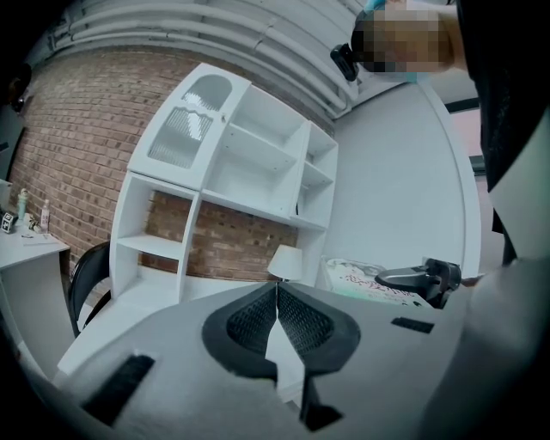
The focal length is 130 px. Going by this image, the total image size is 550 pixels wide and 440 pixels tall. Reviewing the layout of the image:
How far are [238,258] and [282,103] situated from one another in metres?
0.983

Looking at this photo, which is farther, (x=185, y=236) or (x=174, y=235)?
(x=174, y=235)

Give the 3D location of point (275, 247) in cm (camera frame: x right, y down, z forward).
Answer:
(-0.3, 20.7, 93.8)

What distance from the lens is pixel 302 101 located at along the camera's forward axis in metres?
1.105

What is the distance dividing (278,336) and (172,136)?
891mm

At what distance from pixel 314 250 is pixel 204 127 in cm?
87.2

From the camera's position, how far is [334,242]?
3.405 ft

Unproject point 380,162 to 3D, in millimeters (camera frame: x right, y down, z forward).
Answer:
(831, -455, 821)

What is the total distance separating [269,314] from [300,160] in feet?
2.291

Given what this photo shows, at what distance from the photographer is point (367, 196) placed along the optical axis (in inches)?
34.69

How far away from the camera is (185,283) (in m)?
0.573

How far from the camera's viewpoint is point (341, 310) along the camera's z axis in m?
0.062

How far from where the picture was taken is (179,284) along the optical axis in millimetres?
386

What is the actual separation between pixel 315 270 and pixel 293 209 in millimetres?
414

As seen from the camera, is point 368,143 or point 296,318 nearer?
point 296,318

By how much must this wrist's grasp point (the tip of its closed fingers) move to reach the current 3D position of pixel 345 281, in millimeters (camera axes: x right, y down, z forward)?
(83, 28, 39)

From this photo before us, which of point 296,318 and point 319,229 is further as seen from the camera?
point 319,229

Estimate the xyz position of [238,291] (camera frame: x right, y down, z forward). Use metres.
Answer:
(-0.028, 0.054, 0.088)

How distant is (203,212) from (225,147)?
39.5 centimetres

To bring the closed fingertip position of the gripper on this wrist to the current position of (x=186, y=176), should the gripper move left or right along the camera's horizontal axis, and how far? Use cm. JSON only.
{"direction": "left", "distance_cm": 32.3}

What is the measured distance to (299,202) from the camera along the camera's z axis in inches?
37.46

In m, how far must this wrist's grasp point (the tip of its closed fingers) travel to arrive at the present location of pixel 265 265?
0.839

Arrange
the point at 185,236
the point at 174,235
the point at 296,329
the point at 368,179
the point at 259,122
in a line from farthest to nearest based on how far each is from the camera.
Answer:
the point at 368,179 > the point at 259,122 > the point at 174,235 > the point at 185,236 > the point at 296,329

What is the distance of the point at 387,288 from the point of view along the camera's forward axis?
5.23 inches

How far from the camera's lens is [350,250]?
35.59 inches

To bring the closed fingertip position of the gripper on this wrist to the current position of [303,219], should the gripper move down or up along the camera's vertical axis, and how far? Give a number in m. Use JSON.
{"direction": "up", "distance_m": 0.055}

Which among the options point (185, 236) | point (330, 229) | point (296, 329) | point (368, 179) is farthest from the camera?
point (330, 229)
